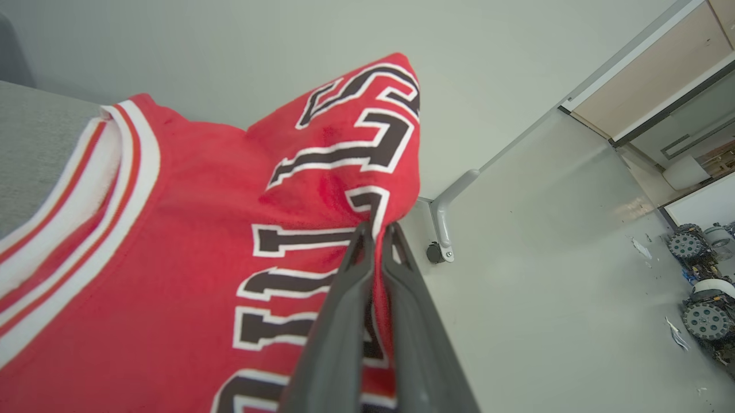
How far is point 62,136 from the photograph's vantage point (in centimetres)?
20.5

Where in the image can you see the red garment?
(172, 230)
